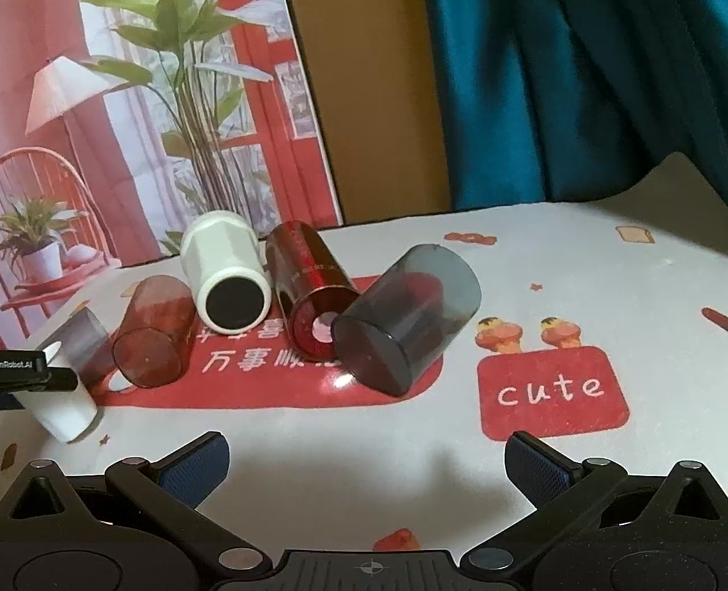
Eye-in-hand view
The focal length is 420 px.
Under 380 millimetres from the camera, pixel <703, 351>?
Yes
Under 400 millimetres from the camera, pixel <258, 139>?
No
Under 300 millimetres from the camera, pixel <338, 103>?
No
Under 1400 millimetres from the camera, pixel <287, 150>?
Yes
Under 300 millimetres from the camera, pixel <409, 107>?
No
